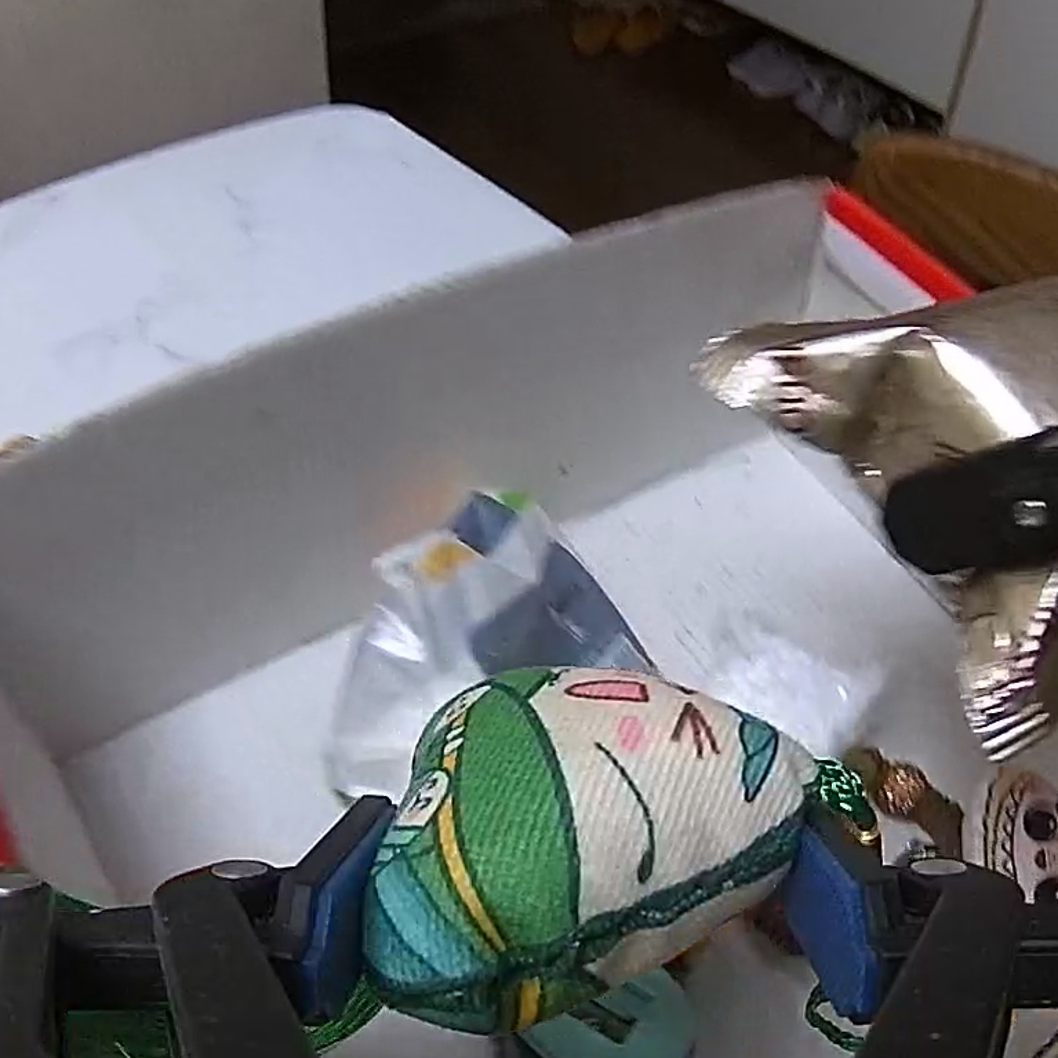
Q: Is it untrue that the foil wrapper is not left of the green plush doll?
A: no
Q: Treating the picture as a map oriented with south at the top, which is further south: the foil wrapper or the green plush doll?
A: the foil wrapper
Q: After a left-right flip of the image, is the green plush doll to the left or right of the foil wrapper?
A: right
